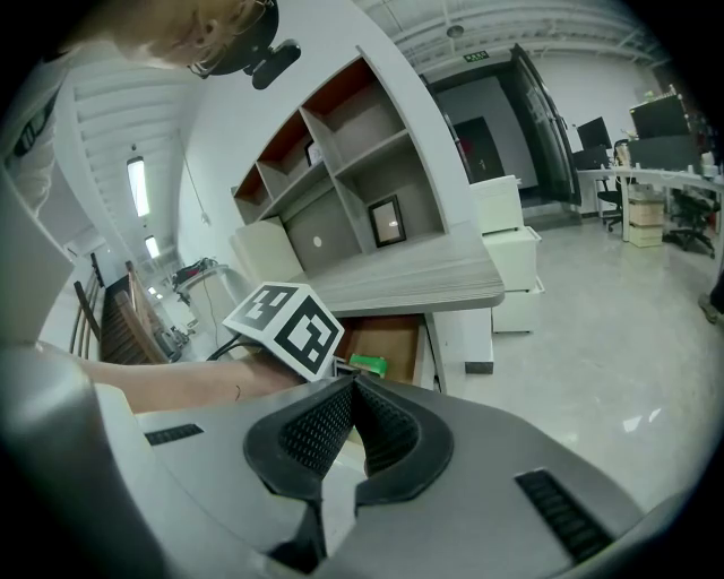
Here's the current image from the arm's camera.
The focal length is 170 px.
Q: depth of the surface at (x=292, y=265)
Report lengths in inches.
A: I'd say 33 in.
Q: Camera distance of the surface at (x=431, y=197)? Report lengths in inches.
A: The camera is 18 in from the surface at (x=431, y=197).
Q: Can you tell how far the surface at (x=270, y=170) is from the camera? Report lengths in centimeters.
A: That's 61 cm.
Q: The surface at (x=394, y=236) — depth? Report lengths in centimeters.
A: Looks like 55 cm.
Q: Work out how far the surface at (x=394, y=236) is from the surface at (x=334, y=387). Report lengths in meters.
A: It's about 0.53 m.
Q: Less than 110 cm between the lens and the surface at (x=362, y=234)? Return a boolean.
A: true
